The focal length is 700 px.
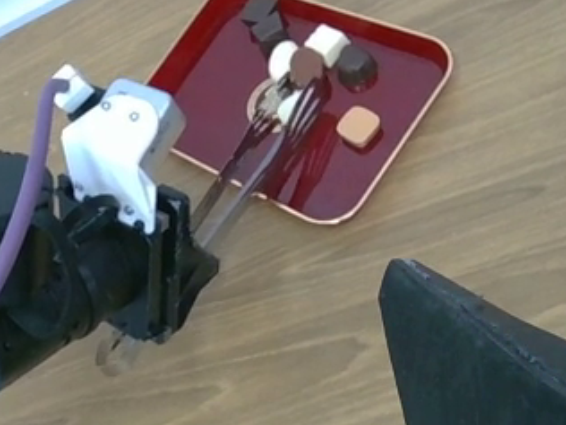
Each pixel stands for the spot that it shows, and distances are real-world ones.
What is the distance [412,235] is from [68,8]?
18.49 inches

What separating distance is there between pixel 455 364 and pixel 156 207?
30.3 cm

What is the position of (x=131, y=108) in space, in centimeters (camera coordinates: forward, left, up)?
(37.9, 8.3, 5.6)

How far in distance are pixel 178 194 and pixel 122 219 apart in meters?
0.035

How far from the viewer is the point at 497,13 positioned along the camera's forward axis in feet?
1.977

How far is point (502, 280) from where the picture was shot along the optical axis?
1.609ft

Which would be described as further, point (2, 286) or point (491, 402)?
point (2, 286)

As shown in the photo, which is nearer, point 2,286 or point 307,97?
point 2,286

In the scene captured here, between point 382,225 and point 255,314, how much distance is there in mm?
116

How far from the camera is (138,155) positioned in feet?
1.211

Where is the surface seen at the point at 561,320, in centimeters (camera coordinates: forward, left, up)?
(46.5, -17.3, -6.9)

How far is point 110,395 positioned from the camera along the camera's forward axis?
54.2 centimetres

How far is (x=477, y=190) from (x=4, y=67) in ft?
1.676

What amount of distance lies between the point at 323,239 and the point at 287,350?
0.091 metres

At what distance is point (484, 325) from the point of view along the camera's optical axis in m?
0.107

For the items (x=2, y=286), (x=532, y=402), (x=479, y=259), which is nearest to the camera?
(x=532, y=402)

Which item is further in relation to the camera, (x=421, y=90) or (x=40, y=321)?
(x=421, y=90)

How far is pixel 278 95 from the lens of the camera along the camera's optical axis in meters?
0.579

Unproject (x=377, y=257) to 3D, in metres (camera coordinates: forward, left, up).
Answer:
(0.526, -0.067, -0.033)

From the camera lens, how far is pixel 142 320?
402 mm

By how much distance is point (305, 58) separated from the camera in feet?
1.902

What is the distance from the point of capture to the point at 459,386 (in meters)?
0.113

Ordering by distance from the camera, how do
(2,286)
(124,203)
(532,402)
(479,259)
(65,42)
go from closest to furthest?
(532,402), (2,286), (124,203), (479,259), (65,42)
